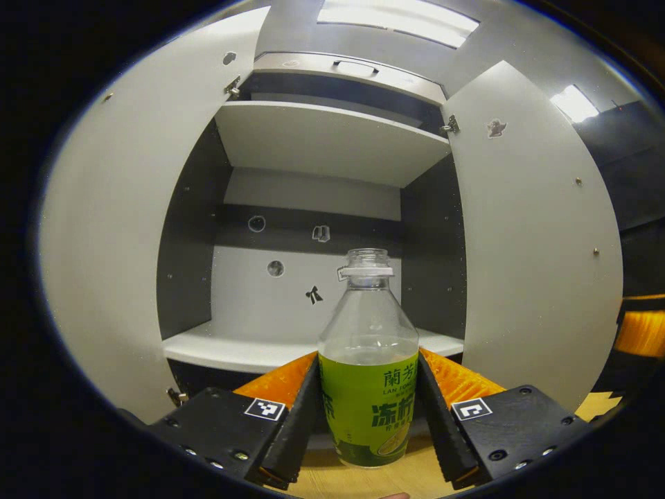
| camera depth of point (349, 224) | 21.8 inches |
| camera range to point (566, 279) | 5.4 inches |
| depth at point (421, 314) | 17.7 inches |
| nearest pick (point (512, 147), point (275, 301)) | point (512, 147) |
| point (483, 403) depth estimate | 2.0 inches |
